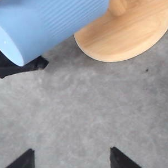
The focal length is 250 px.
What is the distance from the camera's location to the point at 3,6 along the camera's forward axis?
0.217 meters

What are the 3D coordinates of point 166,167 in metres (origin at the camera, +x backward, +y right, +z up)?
(-0.283, 0.091, -0.093)

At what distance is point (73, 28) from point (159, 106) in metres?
0.145

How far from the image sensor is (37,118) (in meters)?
0.382

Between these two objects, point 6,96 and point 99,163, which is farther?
point 6,96

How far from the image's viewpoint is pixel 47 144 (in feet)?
1.181

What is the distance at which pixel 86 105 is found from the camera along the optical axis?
13.88 inches

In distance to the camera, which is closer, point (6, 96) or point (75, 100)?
point (75, 100)

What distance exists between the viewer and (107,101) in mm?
340

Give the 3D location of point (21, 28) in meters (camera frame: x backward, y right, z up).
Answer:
(-0.216, -0.053, 0.047)

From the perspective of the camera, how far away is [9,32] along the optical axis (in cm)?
21.3

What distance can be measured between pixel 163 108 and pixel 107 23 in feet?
0.474

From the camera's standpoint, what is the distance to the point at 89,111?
1.137ft

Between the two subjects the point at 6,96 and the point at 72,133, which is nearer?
the point at 72,133

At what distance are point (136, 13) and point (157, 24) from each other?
1.35 inches

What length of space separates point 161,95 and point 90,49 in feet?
0.396

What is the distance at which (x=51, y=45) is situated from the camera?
243mm
